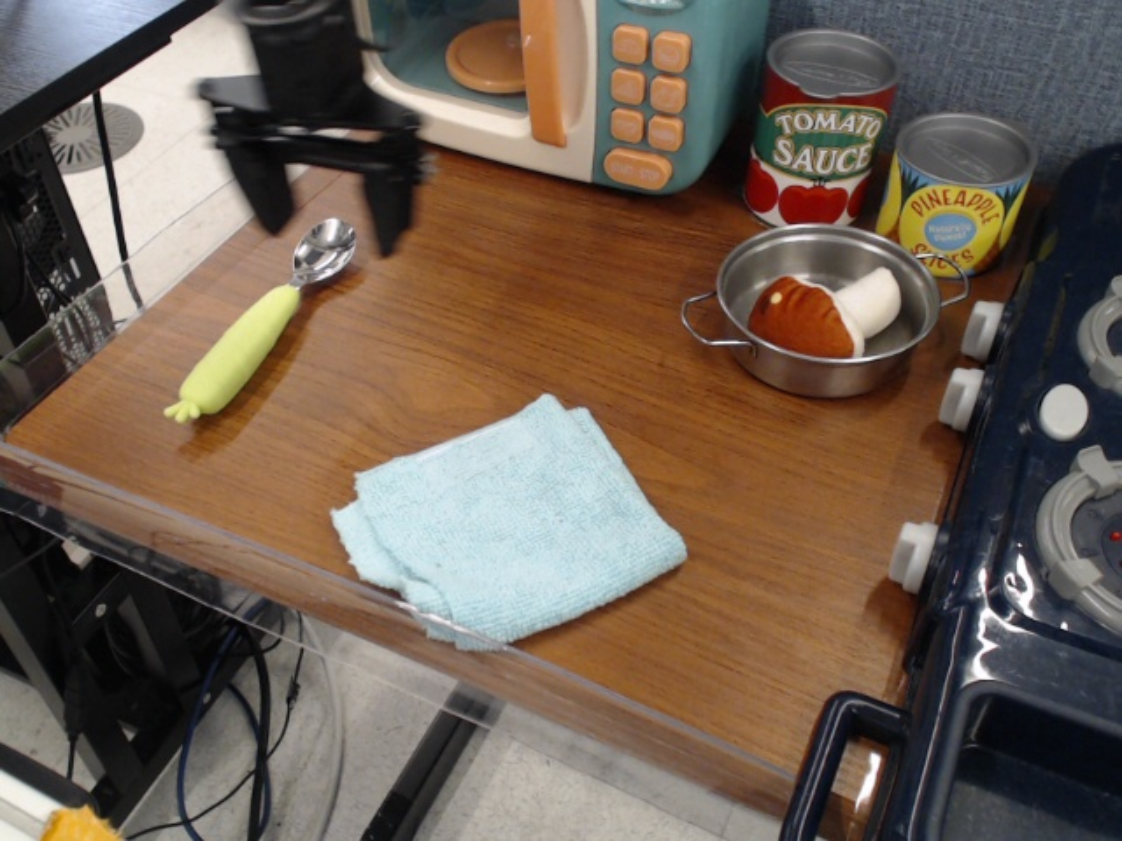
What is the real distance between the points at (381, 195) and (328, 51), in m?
0.06
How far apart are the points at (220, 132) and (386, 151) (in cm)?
7.5
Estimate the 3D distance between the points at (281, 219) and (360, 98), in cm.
7.8
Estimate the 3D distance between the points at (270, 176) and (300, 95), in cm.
5.9
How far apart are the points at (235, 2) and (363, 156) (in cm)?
7.5
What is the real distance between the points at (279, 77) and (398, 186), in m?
0.06
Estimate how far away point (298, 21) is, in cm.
39.1
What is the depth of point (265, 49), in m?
0.41
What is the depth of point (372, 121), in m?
0.42
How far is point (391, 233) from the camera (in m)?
0.46
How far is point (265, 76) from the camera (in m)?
0.42
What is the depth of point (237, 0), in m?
0.40
